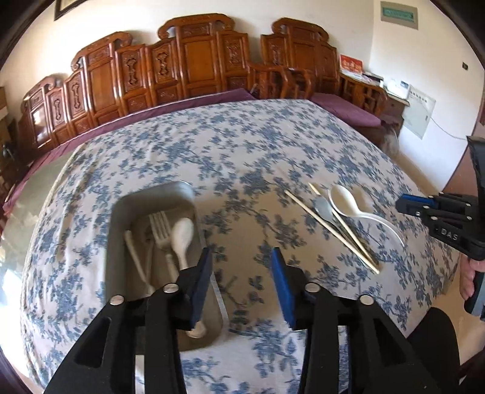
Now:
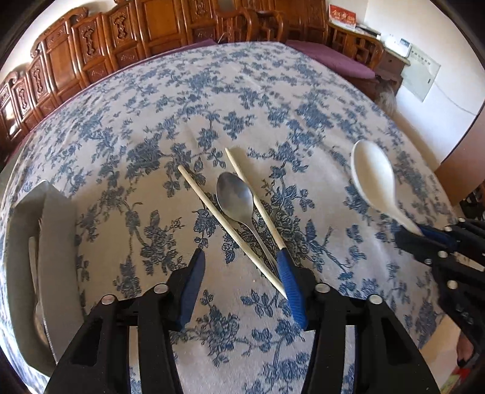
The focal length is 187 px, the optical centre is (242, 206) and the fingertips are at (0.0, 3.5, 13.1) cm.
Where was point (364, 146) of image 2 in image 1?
[380, 183]
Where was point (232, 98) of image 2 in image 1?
[299, 150]
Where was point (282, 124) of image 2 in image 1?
[333, 170]
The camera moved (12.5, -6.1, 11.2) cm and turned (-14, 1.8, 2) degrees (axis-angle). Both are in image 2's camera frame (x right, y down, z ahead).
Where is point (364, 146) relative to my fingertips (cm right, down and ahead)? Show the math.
Same point in image 1: (380, 183)
Lens distortion: too large to triangulate
Depth by eye ≈ 12.7 cm
Right of the camera ≈ 10.4 cm
Down from the camera ≈ -5.0 cm
Offset = (right, down, depth) − fingertips = (10.4, -5.0, 12.7) − (0.0, 3.5, 13.1) = (10.4, -8.5, -0.4) cm
Would closing now pinch that exact spot? no
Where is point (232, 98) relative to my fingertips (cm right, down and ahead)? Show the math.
Same point in image 1: (299, 150)
Lens distortion: too large to triangulate
Depth by eye ≈ 24.7 cm
Right of the camera ≈ -1.4 cm
Down from the camera ≈ -16.2 cm
Offset = (right, down, depth) − fingertips = (-1.4, -16.2, 24.7) − (0.0, 3.5, 13.1) = (-1.4, -19.7, 11.6) cm
Would closing now pinch that exact spot? no
